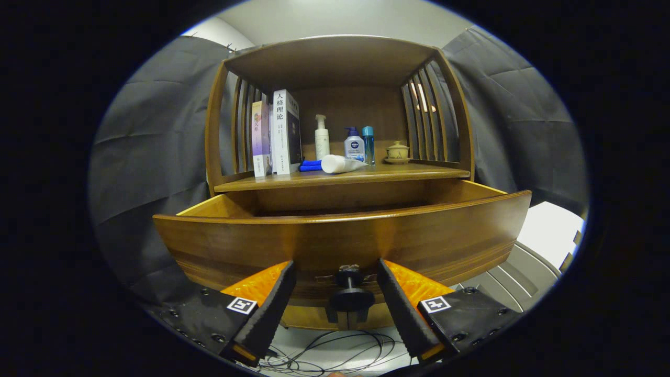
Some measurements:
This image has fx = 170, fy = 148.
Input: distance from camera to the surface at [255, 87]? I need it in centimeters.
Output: 40.5
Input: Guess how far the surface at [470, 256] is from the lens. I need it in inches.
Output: 5.8
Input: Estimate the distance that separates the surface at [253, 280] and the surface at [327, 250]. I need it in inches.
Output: 2.6
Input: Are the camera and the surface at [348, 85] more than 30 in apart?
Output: No
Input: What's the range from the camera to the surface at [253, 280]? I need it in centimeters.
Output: 9.9
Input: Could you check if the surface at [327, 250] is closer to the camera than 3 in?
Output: No
